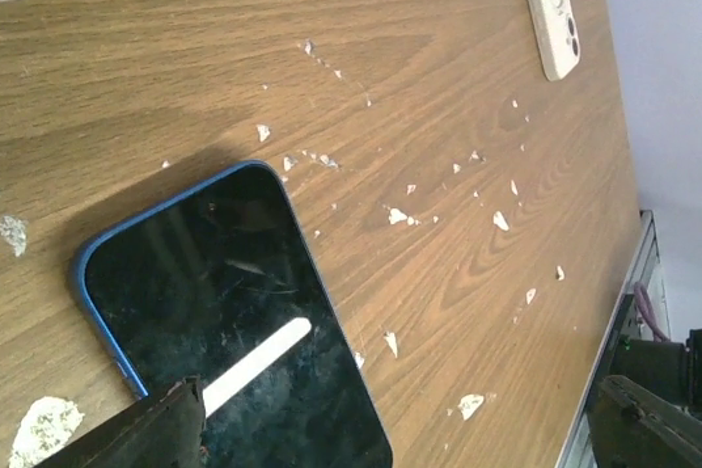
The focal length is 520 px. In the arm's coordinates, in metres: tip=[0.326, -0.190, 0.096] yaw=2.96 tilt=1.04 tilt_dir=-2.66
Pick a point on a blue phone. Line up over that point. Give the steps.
Blue phone: pixel (191, 287)
Where the gripper would land: (169, 372)
Error right in the picture ≈ 0.006 m
Error up in the picture ≈ 0.023 m
Picture right, in the arm's axes = (cos(yaw), sin(yaw)) = (cos(2.96), sin(2.96)) = (-0.984, 0.181)
Picture up, in the arm's axes = (-sin(yaw), cos(yaw)) = (-0.181, -0.984)
Move = error right · picture right + error up · picture up = 0.006 · (-0.984, 0.181) + 0.023 · (-0.181, -0.984) = (-0.010, -0.022) m
New position = tip + move = (0.326, -0.190) + (-0.010, -0.022) = (0.316, -0.212) m
Distance to move = √((-0.010)² + (-0.022)²) = 0.024 m
Already lined up (within 0.02 m)? 0.024 ≥ 0.02, so no
